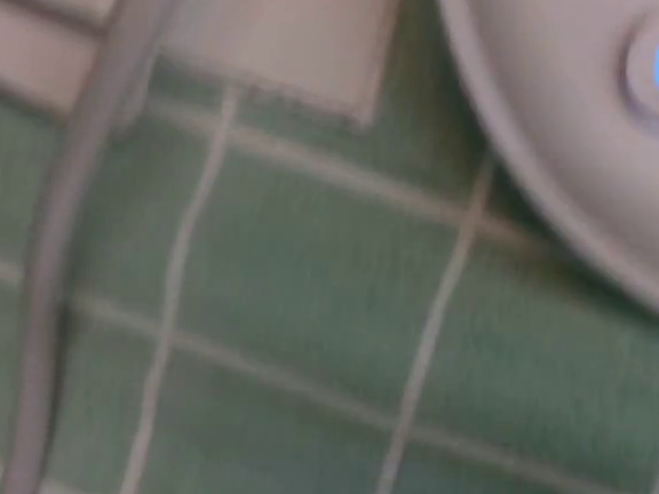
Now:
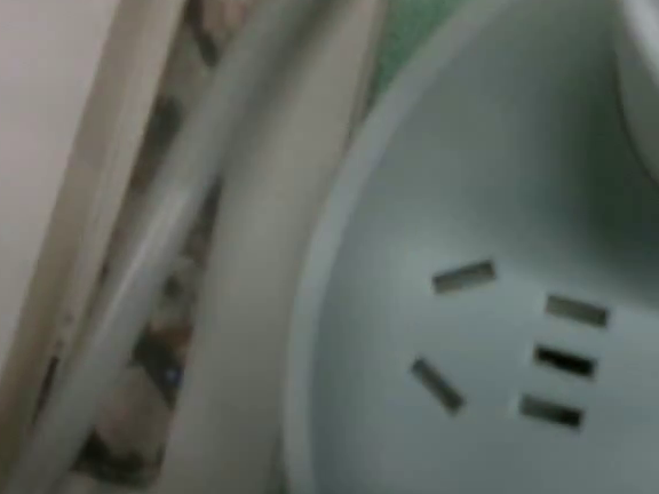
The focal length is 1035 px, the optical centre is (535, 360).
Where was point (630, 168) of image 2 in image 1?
out of view
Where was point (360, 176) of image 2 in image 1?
out of view
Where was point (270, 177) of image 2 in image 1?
out of view
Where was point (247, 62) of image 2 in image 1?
out of view
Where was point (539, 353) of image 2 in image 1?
out of view
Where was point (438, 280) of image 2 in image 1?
out of view
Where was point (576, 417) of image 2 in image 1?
out of view
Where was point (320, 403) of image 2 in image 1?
out of view
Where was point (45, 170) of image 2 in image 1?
out of view
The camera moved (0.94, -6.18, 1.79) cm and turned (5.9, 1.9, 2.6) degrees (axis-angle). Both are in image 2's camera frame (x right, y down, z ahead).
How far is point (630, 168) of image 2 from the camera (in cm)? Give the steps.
Match in image 1: out of view, so can't triangulate
Depth ~ 12.2 cm
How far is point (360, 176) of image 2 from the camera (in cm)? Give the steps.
Match in image 1: out of view, so can't triangulate
Depth ~ 12.7 cm
